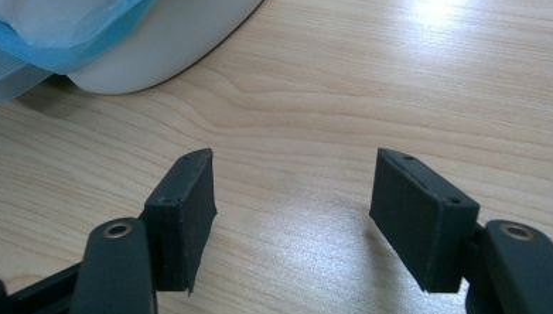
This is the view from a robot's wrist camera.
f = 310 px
Need depth of the point at column 60, row 27 from the camera.
121 millimetres
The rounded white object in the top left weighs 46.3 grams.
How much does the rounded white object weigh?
The rounded white object weighs 46.3 grams.
The surface at column 345, row 111 is less than 290 millimetres from camera, true?
yes
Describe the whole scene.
A light wood-grain surface fills most of the view, with a soft shine on it from the light. Two dark gripper fingers reach in from the bottom left and bottom right, with nothing between them. Part of a smooth, rounded white object is in the top left, next to some light blue material.
The surface at column 10, row 173 — depth?
144 millimetres
Camera distance of the point at column 173, row 41?
153 millimetres
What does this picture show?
It shows a wood-grain surface with two dark gripper fingers in front and a rounded white object with some blue material in the top left corner.
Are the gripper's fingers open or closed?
The gripper's fingers are open.
